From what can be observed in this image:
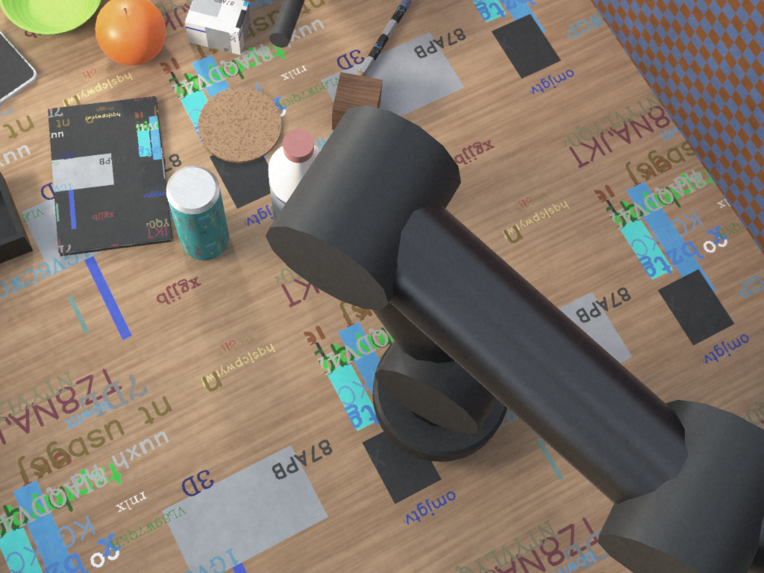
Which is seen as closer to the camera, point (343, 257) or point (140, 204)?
point (343, 257)

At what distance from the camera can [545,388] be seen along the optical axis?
845mm

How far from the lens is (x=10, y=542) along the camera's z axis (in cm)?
115.2

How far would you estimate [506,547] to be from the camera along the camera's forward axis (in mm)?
1175

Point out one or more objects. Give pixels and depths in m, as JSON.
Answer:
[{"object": "can", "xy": [198, 212], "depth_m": 1.143}, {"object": "book", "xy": [108, 176], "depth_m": 1.283}]

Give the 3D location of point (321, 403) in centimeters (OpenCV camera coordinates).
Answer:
(-6.3, 12.3, 121.7)

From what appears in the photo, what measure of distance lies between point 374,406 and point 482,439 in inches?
4.57

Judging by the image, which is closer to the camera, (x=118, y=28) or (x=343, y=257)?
(x=343, y=257)

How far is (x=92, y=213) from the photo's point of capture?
1.27m

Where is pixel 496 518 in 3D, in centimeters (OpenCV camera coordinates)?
(11.7, 23.7, 118.4)

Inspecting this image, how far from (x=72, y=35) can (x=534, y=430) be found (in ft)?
2.58

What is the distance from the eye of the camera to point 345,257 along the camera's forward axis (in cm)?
83.4

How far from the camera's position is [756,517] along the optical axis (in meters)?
0.83

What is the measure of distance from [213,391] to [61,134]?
1.128 feet

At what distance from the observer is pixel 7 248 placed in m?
1.23

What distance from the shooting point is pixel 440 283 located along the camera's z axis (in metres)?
0.85

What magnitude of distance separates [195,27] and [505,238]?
0.43 meters

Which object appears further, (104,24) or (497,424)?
(104,24)
